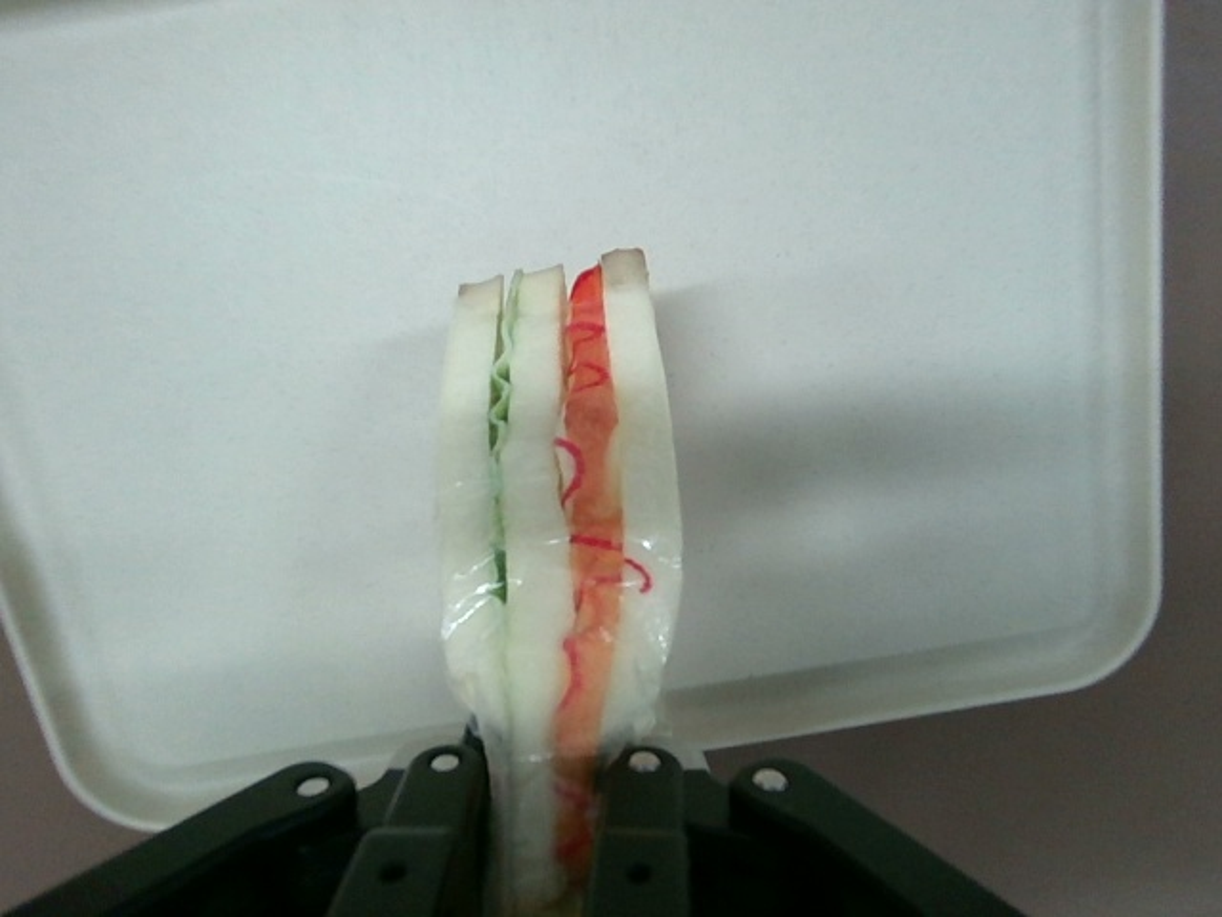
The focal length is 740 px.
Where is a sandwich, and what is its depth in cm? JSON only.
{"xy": [558, 554], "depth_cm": 13.0}
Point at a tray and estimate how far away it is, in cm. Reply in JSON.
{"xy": [898, 287], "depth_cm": 23.4}
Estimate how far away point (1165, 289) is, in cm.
23.6
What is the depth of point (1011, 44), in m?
0.219
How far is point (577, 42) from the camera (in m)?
0.218
